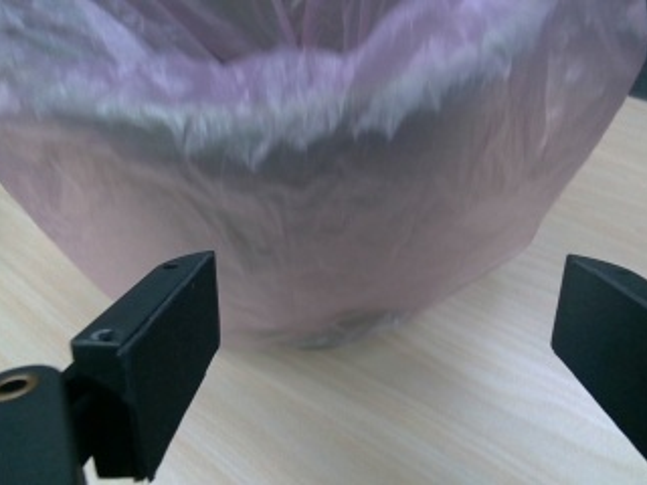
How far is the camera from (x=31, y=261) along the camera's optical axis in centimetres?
34.9

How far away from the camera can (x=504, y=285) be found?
297mm

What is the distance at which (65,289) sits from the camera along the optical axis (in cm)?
33.0

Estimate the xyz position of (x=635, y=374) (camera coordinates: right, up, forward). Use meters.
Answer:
(0.053, -0.022, 0.071)

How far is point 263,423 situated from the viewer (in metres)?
0.258

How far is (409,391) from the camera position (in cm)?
26.1

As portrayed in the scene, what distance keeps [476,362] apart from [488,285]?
0.188 ft

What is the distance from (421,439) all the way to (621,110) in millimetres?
358

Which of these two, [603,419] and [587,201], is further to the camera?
[587,201]

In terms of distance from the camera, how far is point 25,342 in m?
0.307

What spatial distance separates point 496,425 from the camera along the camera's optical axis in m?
0.245

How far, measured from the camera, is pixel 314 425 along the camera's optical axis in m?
0.255

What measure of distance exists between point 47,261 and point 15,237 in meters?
0.045

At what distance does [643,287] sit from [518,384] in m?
0.207

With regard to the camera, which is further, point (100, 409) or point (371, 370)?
point (371, 370)

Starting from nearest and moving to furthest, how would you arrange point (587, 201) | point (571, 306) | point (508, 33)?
1. point (571, 306)
2. point (508, 33)
3. point (587, 201)

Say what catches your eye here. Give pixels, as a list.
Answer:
- thin pink plastic bag (320, 190)

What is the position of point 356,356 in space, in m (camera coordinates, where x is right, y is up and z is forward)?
(0.021, -0.072, 0.277)
